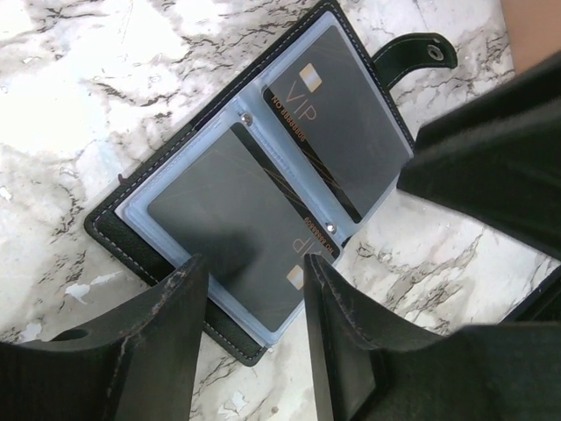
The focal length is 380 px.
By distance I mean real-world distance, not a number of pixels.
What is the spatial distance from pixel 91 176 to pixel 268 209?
74mm

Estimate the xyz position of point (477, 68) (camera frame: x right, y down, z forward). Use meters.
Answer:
(0.133, -0.096, 0.258)

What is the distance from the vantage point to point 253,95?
0.539 feet

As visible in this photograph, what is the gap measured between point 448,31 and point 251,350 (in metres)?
0.22

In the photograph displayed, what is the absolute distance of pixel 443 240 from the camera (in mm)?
257

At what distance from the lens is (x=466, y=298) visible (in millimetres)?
278

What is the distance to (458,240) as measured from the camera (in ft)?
0.87

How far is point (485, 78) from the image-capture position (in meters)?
0.26

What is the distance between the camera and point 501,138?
11.6cm

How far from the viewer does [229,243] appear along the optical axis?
164 mm

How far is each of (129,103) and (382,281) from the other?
0.557 ft

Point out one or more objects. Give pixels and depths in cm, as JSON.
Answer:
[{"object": "card holder", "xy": [111, 230], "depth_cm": 14.2}]

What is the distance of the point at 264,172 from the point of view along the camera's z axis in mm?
169

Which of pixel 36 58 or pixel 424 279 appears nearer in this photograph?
pixel 36 58

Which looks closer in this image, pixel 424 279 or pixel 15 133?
pixel 15 133

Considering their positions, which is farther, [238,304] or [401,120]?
[401,120]

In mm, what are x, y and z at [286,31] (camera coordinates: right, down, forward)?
(3, -85, 181)

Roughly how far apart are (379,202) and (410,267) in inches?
2.37
